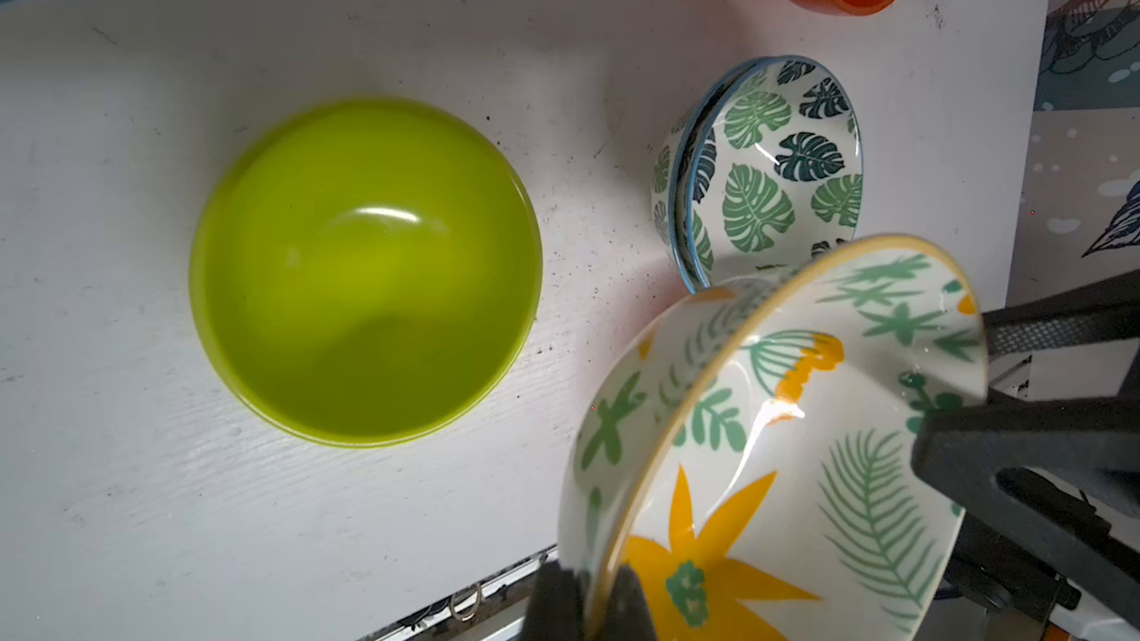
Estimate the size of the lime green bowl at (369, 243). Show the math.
True size: about 10.8 cm
Opposite edges: (303, 115), (429, 430)
Size in the image = sqrt((429 - 303)^2 + (430 - 115)^2) = 339 px
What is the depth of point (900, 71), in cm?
40.5
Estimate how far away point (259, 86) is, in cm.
20.3
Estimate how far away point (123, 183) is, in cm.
18.8
